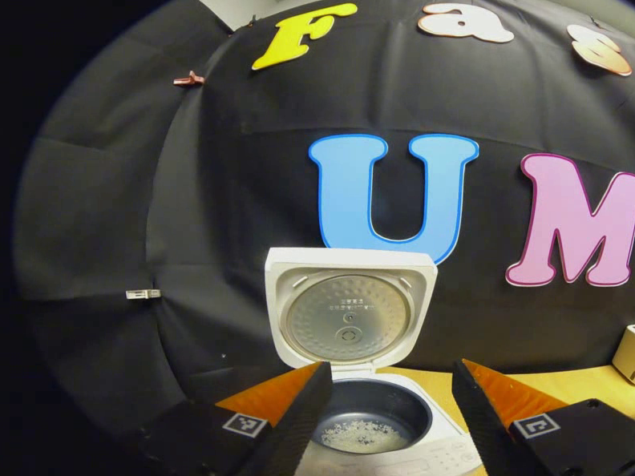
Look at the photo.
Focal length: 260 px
How far away does point [527, 237] sit from the point where this was shot? Measure in centimetres. -> Approximately 36.5 centimeters.
Point [582, 178] — depth? Measure in centimetres. -> Approximately 27.9 centimeters.
how far away is point [332, 288] from the camera in this shot
Measure in centimetres. -> Approximately 34.1 centimeters.
